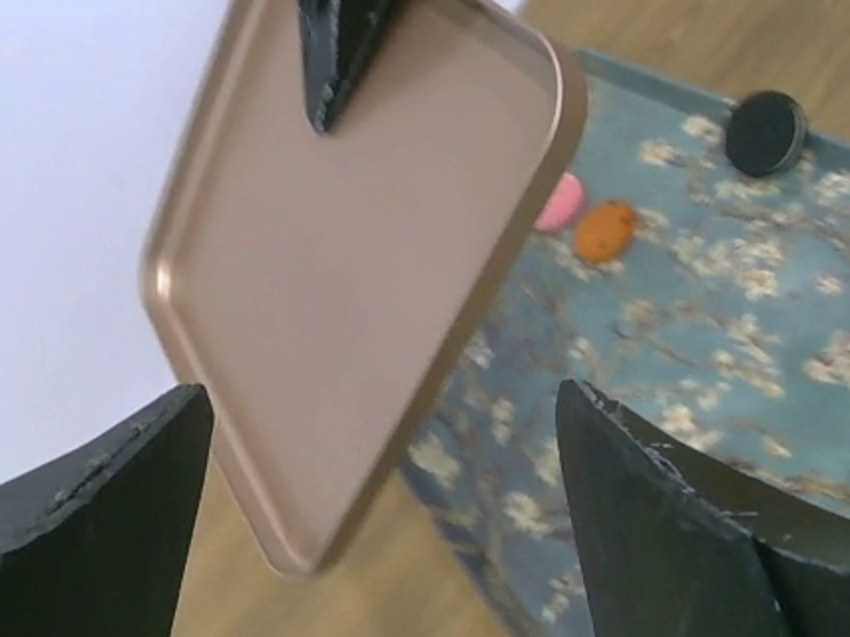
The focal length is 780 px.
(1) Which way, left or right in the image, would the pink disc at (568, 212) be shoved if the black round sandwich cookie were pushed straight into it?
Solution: left
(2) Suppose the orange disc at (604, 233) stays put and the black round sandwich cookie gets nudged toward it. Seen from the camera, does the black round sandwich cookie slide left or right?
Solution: left
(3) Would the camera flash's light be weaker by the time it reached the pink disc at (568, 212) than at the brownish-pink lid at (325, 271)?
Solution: yes
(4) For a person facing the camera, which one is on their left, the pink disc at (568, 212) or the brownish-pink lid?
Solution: the pink disc
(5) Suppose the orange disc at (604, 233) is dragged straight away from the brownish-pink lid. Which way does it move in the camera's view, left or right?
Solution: right
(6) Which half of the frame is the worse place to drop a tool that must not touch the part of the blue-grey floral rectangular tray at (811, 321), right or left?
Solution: right
